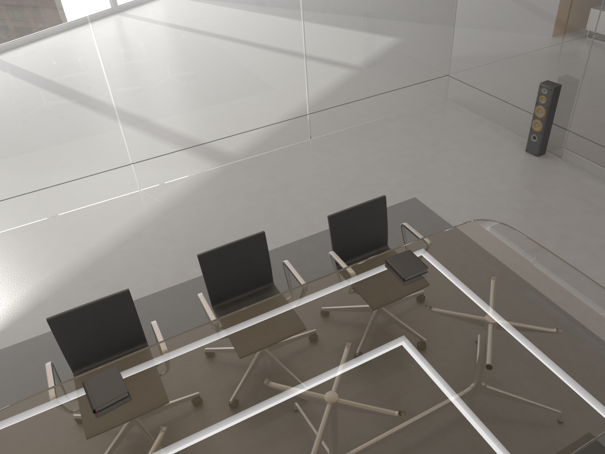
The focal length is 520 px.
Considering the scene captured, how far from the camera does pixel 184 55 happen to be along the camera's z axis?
4.63 metres

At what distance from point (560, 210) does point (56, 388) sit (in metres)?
3.97

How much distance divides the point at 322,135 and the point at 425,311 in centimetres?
348

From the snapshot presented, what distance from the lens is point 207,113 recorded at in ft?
16.4

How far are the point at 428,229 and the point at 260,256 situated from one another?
1.75m

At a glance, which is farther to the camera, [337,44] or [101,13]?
[337,44]

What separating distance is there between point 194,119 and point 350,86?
1.73m

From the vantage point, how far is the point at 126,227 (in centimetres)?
462

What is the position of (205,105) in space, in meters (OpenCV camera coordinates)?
(-0.92, -1.15, 4.95)

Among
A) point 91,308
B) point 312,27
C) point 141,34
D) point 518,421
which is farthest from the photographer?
point 312,27

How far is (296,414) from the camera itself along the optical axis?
86.8 inches

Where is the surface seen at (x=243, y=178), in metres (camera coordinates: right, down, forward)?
(-0.58, -0.47, 5.15)

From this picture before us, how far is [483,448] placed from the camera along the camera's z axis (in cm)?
203

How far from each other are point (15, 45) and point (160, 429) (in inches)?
129

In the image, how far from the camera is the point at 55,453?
7.01ft

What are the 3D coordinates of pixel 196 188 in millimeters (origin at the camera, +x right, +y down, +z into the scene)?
(-1024, -368, 5060)

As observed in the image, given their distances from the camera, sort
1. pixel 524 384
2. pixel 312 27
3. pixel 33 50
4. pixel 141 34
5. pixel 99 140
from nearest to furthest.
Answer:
pixel 524 384
pixel 33 50
pixel 141 34
pixel 99 140
pixel 312 27

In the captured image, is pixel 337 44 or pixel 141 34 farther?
pixel 337 44

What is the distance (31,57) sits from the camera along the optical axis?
4089mm

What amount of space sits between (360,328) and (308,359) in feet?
1.02

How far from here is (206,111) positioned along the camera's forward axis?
499 centimetres

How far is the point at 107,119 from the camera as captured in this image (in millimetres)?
4607

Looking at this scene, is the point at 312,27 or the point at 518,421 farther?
the point at 312,27
